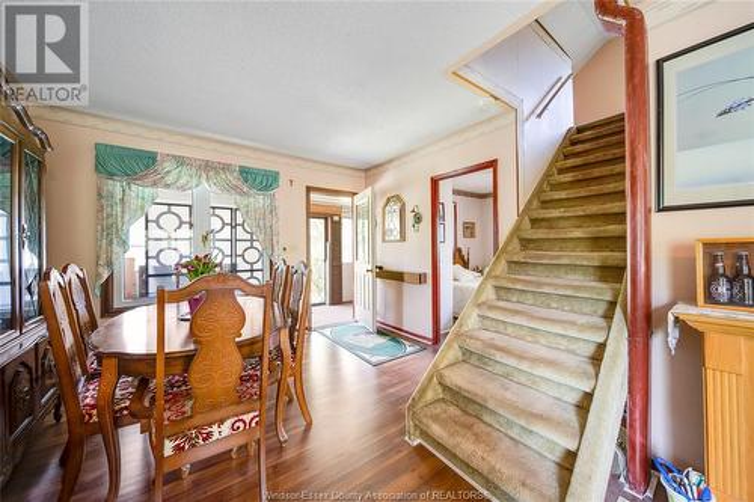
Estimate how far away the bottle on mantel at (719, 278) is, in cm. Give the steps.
Opposite edges: (719, 251), (719, 304)
Physical size: about 23.6 cm
Size in the image = 304 - 251 = 53 px
Focal length: about 290 px
Distance = focal length * physical size / size in the image = 290 * 23.6 / 53 = 129.1 cm
